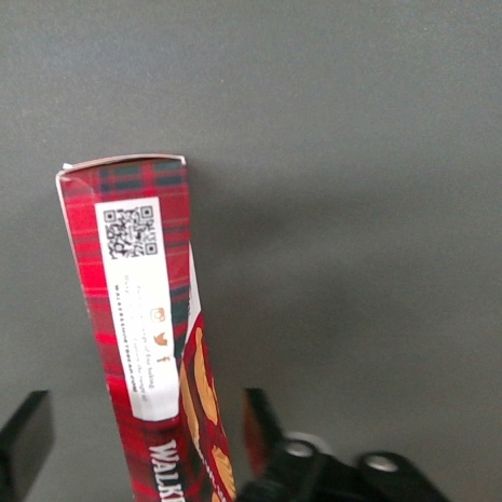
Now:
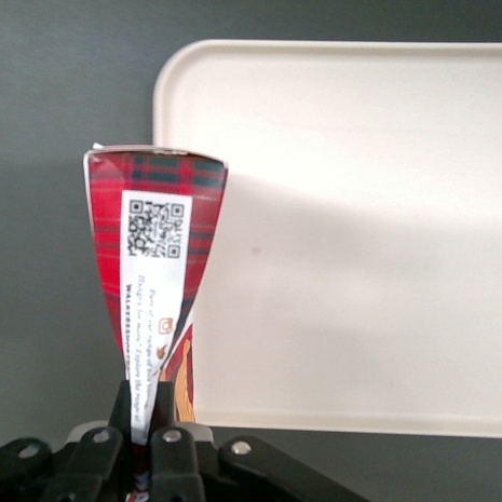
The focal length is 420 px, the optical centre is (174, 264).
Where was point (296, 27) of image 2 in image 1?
out of view
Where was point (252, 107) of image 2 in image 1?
out of view
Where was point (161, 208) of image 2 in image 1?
moved
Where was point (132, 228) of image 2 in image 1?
moved
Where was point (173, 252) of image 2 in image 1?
moved
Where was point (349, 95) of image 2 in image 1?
out of view
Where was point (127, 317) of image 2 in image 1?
moved
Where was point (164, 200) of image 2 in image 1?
moved
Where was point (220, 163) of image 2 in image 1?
moved
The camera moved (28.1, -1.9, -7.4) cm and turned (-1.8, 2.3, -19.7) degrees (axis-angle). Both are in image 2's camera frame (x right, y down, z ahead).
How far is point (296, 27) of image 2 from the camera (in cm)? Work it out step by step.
Match in image 1: out of view, so can't triangulate
Depth ≈ 25.1 cm
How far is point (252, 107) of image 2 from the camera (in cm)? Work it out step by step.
Match in image 1: out of view, so can't triangulate
Depth ≈ 26.2 cm
